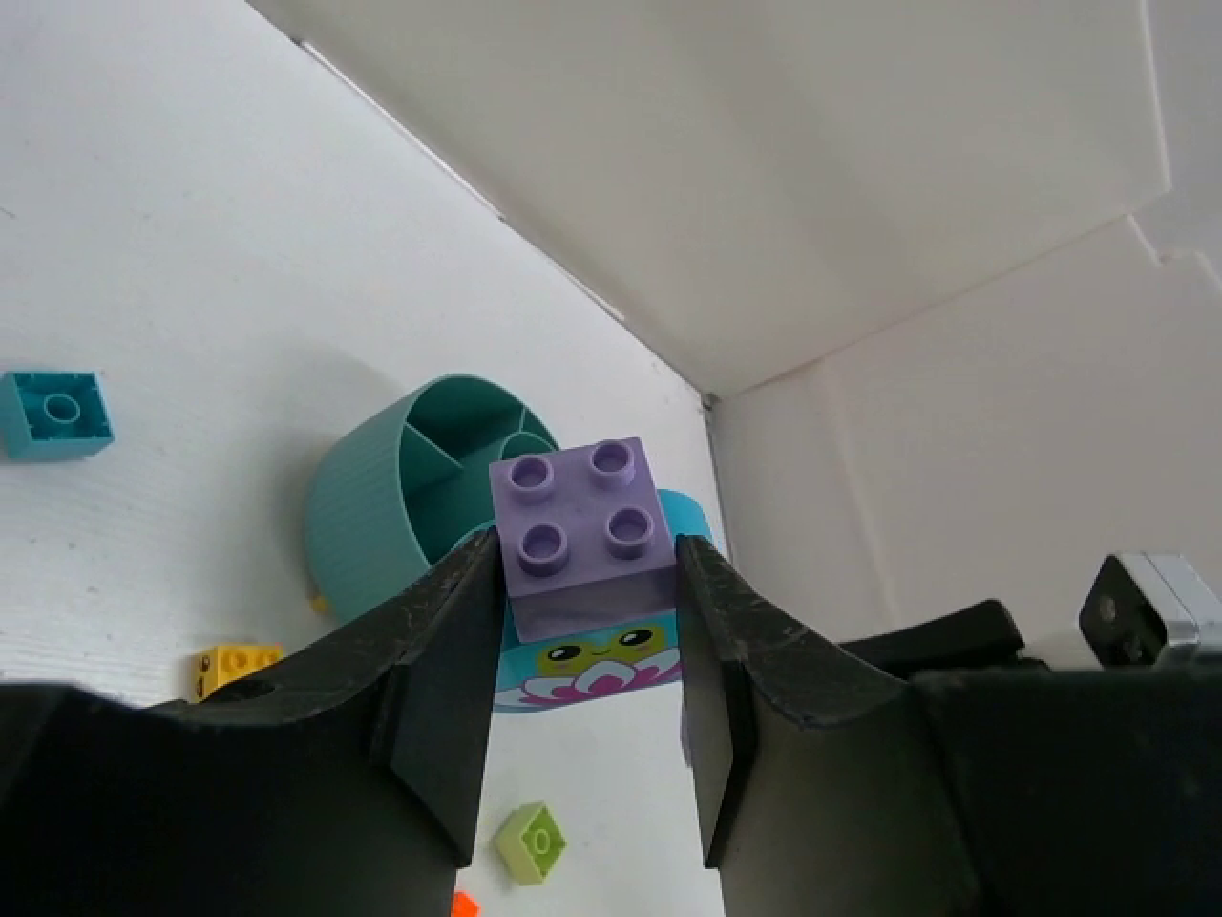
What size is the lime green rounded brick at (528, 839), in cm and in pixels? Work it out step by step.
Physical size: about 3.9 cm
Endpoints: (515, 812), (547, 875)
Size in pixels = sqrt((547 - 515)^2 + (875 - 812)^2) = 71 px
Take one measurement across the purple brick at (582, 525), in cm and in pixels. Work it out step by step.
Physical size: about 3.6 cm
Endpoints: (568, 450), (601, 626)
Size in pixels = sqrt((601 - 568)^2 + (626 - 450)^2) = 179 px
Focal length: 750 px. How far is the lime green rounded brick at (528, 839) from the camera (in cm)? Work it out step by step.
Depth = focal length * physical size / size in pixels = 750 * 3.9 / 71 = 41.2 cm
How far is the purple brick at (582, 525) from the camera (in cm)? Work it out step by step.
Depth = focal length * physical size / size in pixels = 750 * 3.6 / 179 = 15.1 cm
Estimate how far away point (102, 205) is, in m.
0.37
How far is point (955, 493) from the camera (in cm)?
82.0
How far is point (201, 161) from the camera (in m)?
0.43
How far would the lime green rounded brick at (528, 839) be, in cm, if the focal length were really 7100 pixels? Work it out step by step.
Depth = focal length * physical size / size in pixels = 7100 * 3.9 / 71 = 390.0 cm
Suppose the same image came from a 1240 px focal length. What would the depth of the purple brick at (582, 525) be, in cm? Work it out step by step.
Depth = focal length * physical size / size in pixels = 1240 * 3.6 / 179 = 24.9 cm
